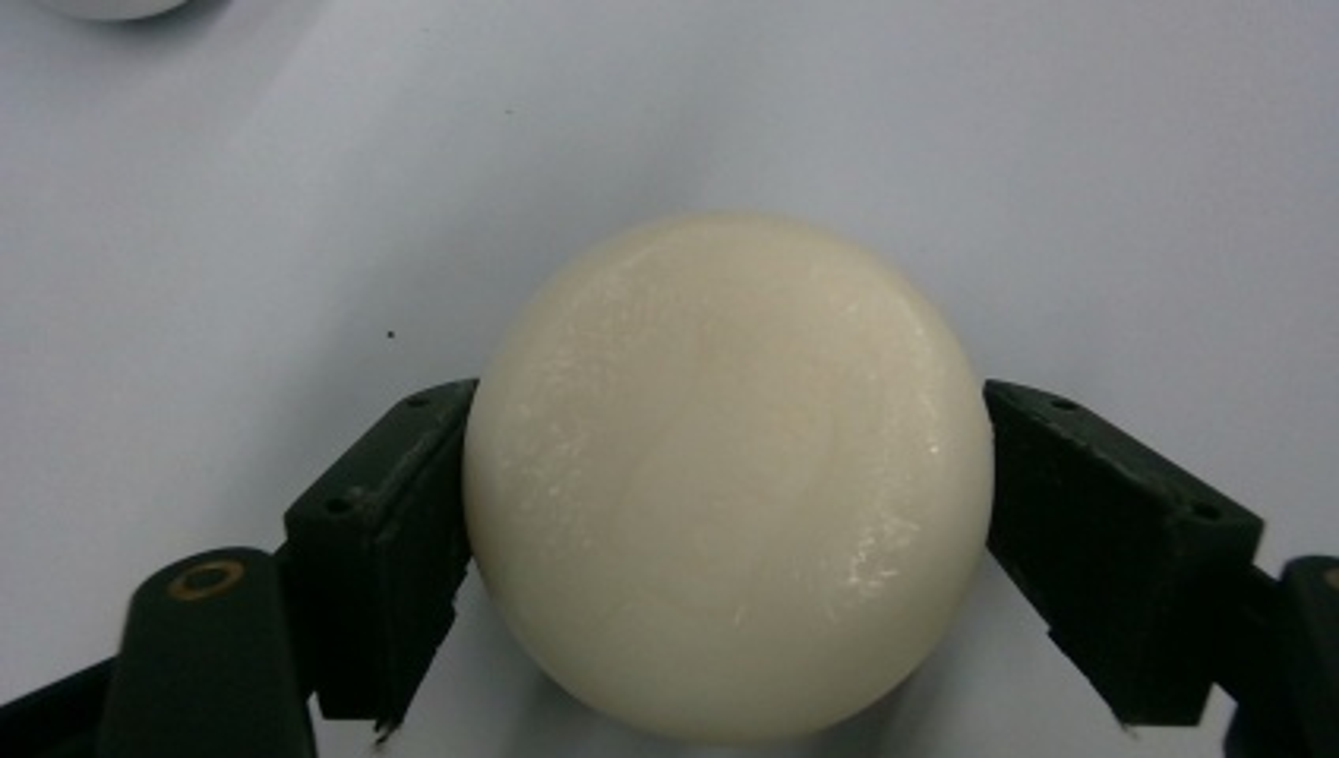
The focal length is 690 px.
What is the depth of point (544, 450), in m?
0.07
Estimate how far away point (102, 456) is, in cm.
12.2
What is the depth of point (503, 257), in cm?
12.5
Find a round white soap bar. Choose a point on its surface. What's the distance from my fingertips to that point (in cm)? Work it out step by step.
Where the fingertips would meet: pixel (728, 424), depth ~ 11.4 cm
Round white soap bar: pixel (727, 443), depth ~ 7.1 cm
Ahead = object depth - fingertip depth = 7.1 - 11.4 = -4.3 cm
Right of the fingertips ~ -0.4 cm
Down from the fingertips ~ -0.1 cm
Distance = sqrt(ahead**2 + right**2 + down**2) = sqrt((-4.3)**2 + (-0.4)**2 + (-0.1)**2) = 4.3 cm
